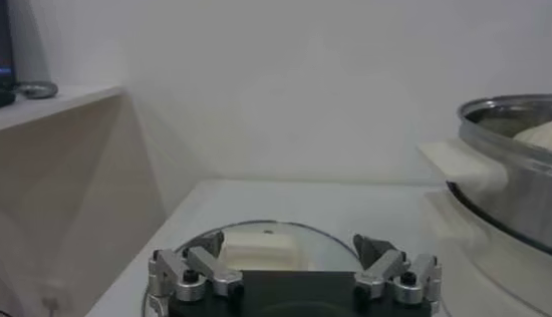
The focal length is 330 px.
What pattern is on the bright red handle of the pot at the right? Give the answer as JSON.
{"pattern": null, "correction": "The handle is not bright red; it is plain white or cream."}
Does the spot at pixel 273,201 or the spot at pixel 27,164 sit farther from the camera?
The spot at pixel 27,164.
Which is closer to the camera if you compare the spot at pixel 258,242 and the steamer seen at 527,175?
The steamer seen at 527,175.
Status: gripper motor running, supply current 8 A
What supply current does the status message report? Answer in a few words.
8 A
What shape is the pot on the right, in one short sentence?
It is round, with a circular rim.
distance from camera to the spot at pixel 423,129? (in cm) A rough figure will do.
62 cm.
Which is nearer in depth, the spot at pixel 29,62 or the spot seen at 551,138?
The spot seen at 551,138.
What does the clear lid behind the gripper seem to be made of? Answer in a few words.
Clear glass, with a metal rim
